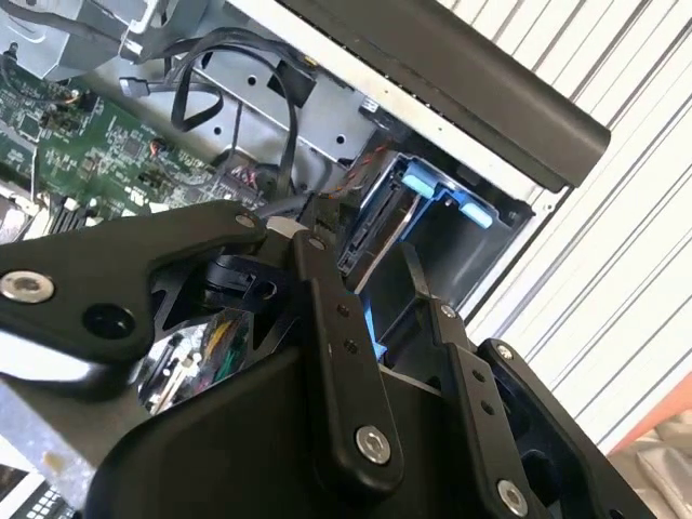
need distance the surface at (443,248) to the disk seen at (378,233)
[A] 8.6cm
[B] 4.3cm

[A] 8.6cm

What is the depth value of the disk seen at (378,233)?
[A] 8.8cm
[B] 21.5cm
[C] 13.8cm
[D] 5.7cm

[B] 21.5cm

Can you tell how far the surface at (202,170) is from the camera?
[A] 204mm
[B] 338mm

[B] 338mm

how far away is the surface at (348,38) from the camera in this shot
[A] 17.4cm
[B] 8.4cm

[A] 17.4cm

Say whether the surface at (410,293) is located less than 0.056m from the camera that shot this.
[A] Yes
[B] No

[B] No

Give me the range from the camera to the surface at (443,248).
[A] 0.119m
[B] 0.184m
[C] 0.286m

[C] 0.286m

